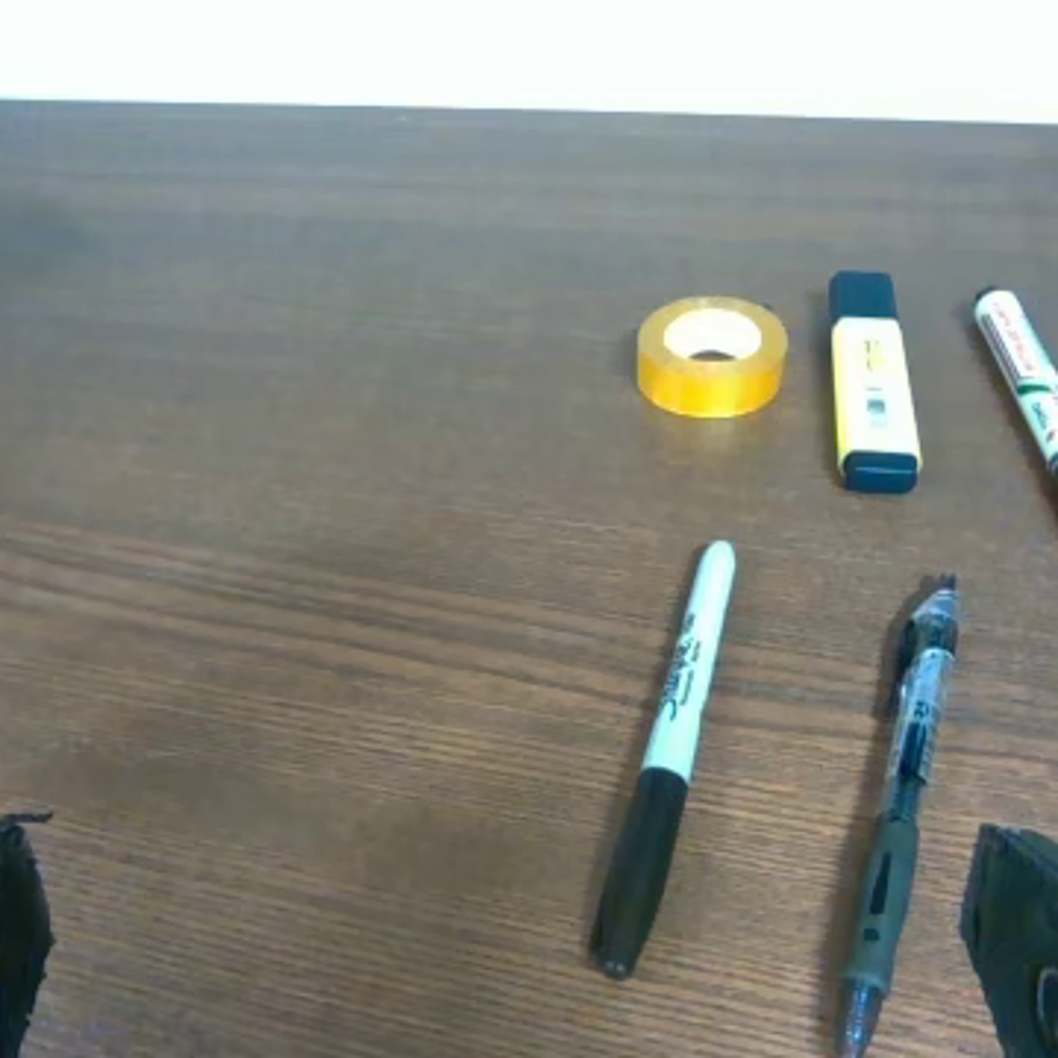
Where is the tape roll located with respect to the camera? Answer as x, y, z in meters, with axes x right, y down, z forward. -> (0.076, -0.071, 0.363)
